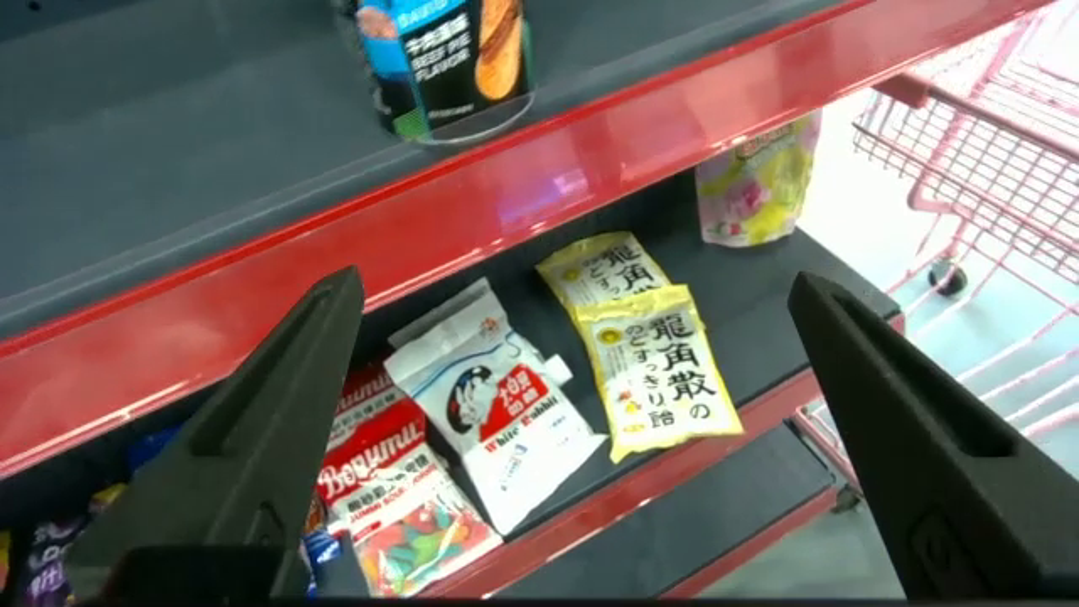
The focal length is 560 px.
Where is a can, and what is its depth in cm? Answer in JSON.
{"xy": [447, 48], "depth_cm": 18.2}
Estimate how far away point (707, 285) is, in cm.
67.8
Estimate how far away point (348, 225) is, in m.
0.198
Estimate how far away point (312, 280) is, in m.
0.197
